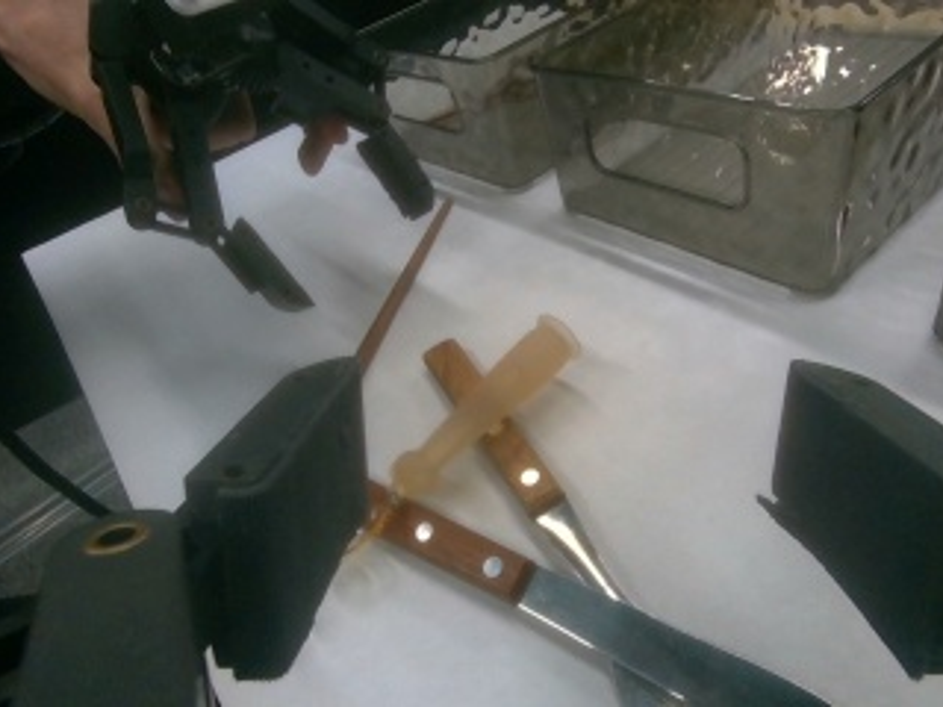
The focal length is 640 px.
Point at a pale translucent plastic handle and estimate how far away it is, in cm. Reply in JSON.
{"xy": [546, 349], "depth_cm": 22.9}
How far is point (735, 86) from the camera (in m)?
0.399
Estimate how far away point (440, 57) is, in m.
0.340
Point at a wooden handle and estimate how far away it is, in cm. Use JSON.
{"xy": [528, 478], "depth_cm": 20.3}
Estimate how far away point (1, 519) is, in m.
1.277
